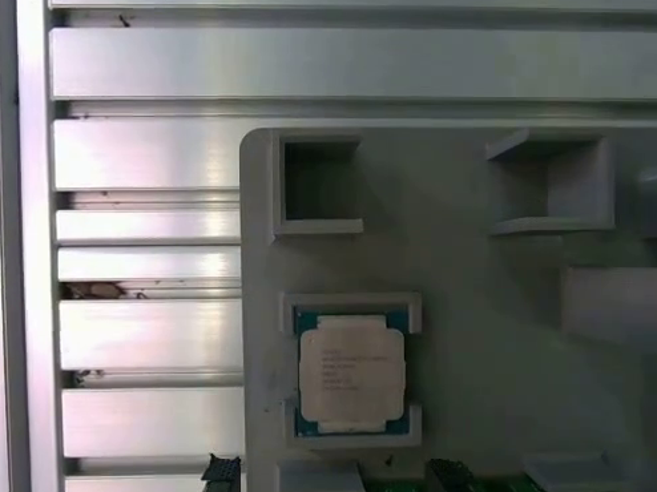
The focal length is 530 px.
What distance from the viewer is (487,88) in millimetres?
241

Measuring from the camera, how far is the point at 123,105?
0.753 feet

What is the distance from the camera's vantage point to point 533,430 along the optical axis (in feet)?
0.77

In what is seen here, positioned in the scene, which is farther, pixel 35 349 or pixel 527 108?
pixel 527 108

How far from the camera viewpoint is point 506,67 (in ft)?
0.79

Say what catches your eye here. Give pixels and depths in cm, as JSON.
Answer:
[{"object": "cpu", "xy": [351, 370], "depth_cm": 21.3}]

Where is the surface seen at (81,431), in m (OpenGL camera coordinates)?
(-0.110, -0.083, -0.225)

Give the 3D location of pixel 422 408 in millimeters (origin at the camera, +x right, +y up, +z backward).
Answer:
(41, -72, -230)

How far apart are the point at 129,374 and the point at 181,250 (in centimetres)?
6.0

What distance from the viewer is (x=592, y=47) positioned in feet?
0.80

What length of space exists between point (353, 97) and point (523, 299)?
11.6 centimetres

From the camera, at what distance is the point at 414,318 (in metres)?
0.22

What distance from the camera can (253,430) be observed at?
8.81 inches

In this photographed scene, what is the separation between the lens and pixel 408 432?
8.57 inches

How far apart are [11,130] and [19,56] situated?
0.105 feet

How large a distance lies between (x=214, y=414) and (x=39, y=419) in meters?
0.08
